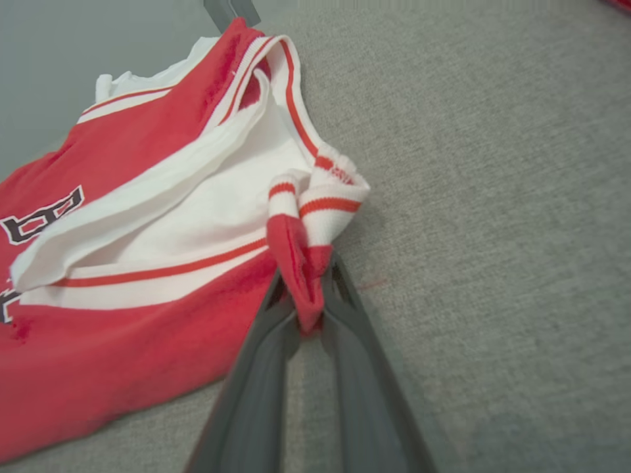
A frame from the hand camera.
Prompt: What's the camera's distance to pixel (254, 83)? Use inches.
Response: 6.5 inches

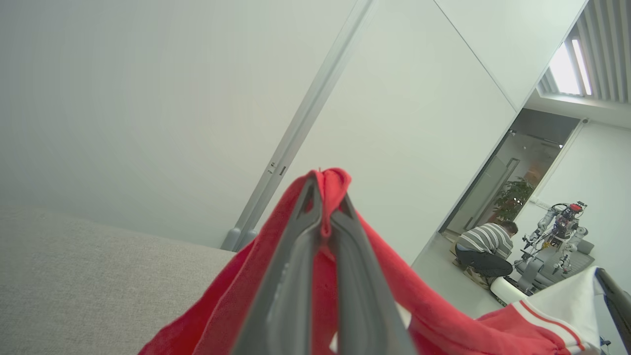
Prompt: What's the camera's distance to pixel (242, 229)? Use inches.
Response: 25.9 inches

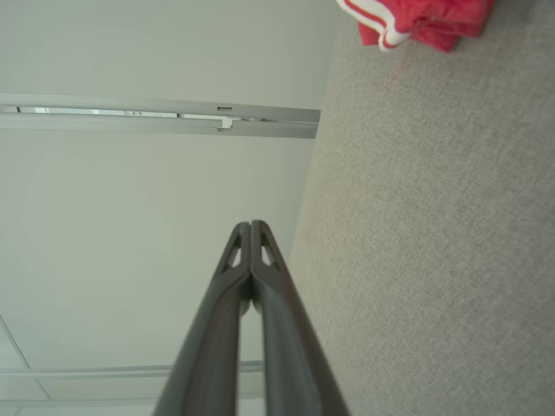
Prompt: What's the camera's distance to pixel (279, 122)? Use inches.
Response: 26.3 inches

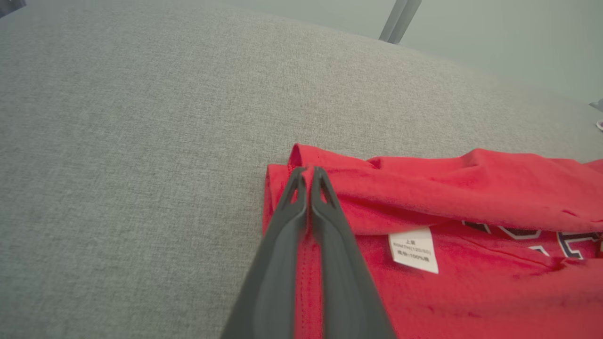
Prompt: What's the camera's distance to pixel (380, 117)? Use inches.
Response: 8.4 inches

